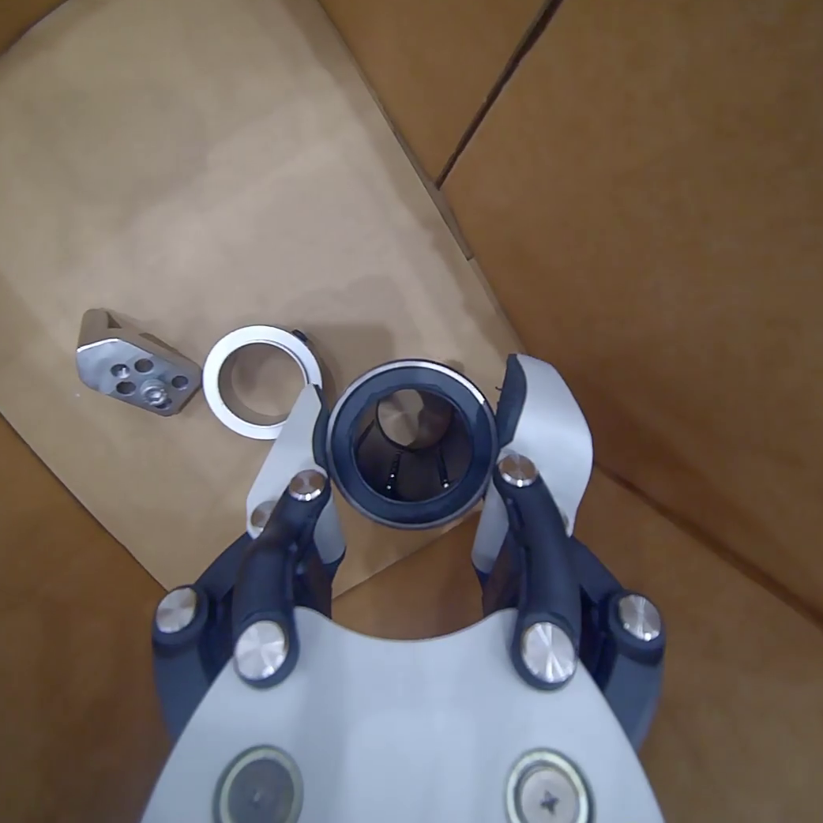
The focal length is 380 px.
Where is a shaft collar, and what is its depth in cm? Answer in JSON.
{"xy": [218, 385], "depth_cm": 15.9}
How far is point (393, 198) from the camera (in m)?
0.160
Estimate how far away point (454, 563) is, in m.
0.192
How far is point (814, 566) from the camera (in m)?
0.083
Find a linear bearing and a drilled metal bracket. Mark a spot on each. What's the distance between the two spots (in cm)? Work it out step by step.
Linear bearing: at (411, 464), depth ≈ 11.9 cm
Drilled metal bracket: at (129, 362), depth ≈ 14.2 cm
Difference across the image ≈ 11.3 cm
Depth difference = 14.2 − 11.9 = 2.3 cm
Distance = √(difference across the image² + depth difference²) = √(11.3² + 2.3²) = 11.5 cm
